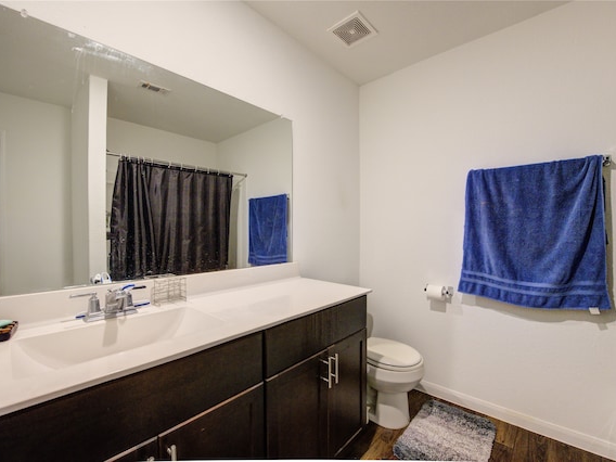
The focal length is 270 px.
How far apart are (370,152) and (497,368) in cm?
183

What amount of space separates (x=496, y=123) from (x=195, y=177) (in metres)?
1.91

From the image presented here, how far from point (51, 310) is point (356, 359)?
1.33 metres

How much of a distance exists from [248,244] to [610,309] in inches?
78.5

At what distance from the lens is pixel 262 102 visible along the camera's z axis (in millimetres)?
1673

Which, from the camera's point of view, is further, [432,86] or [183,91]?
[432,86]

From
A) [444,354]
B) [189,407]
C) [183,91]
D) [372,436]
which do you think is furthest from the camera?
[444,354]

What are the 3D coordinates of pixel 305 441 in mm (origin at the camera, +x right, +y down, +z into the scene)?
(-12, 882, 1138)

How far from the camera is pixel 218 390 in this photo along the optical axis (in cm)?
85

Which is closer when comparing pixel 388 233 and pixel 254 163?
pixel 254 163

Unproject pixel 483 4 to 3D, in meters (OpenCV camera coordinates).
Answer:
(1.00, -1.30, 1.56)

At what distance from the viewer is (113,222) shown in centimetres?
115

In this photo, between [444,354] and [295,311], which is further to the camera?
[444,354]

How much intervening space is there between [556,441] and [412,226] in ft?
4.92

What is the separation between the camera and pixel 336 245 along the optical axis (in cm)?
218

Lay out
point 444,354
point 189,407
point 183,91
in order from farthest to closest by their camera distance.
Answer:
point 444,354
point 183,91
point 189,407

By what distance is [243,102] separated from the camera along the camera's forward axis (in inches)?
61.7

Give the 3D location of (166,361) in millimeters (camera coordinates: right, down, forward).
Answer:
(-378, 349, 725)

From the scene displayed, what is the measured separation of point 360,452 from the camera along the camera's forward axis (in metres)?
1.49

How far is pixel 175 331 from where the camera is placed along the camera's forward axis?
108 centimetres

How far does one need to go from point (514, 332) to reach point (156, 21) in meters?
2.59

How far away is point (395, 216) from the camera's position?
2226mm

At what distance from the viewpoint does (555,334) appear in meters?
1.59
